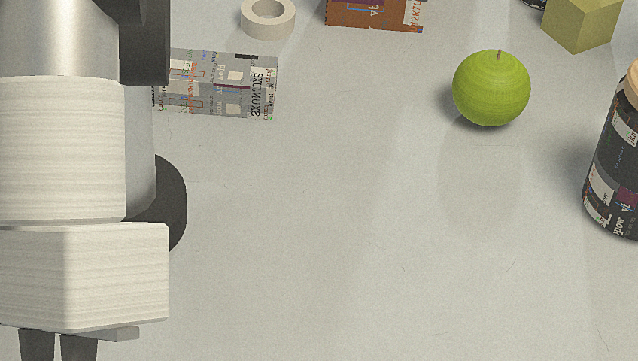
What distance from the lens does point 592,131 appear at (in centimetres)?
95.1

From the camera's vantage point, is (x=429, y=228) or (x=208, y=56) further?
(x=208, y=56)

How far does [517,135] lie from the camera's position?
0.940m

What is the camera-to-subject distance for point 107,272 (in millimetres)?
482

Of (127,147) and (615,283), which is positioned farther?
(615,283)

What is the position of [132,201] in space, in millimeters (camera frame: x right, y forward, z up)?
(-137, 777, -15)

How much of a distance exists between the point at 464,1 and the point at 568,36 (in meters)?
0.117

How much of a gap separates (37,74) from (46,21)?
0.083 feet

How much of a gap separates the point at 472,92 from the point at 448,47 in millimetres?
130

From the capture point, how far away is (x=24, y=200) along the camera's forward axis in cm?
49.1

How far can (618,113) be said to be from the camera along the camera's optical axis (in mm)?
800

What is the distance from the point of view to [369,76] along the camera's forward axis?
98.6 cm

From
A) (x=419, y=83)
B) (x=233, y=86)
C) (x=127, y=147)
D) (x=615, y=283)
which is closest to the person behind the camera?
(x=127, y=147)

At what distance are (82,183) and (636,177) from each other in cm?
47.1

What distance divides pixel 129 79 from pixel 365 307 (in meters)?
0.246

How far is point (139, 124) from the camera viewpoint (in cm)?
73.5

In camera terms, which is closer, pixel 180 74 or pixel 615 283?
pixel 615 283

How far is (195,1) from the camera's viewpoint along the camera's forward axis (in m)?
1.053

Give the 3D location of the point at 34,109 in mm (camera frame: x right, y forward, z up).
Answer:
(-132, 491, 33)

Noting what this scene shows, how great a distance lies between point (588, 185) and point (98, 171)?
48.6 cm

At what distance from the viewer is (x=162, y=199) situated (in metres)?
0.803

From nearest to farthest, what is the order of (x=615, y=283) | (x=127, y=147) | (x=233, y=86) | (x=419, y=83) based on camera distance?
(x=127, y=147) → (x=615, y=283) → (x=233, y=86) → (x=419, y=83)

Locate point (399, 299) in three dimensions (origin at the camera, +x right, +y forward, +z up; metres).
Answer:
(0.060, 0.794, -0.090)
